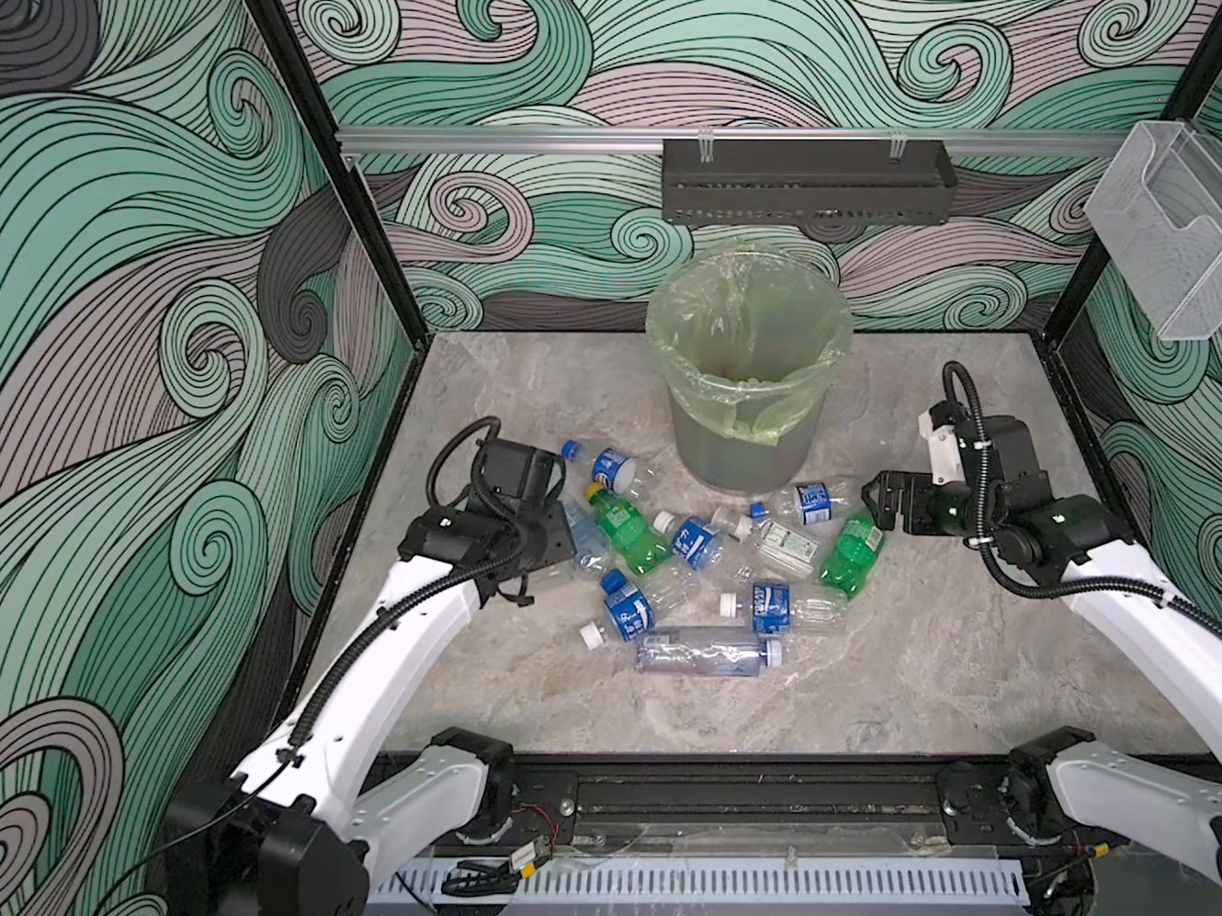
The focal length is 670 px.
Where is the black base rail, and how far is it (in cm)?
(589, 803), 76.4 cm
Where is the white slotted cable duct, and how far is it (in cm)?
(626, 878), 71.1 cm
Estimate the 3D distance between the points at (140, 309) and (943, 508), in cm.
83.7
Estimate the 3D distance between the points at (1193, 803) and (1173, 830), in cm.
2.7
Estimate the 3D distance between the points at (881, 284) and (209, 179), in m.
0.986
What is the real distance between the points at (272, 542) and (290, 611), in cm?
10.9
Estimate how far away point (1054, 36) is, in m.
0.878
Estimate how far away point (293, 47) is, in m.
0.864
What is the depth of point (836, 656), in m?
0.860
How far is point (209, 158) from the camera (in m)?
0.755
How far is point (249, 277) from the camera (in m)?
0.829
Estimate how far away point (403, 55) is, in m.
0.897
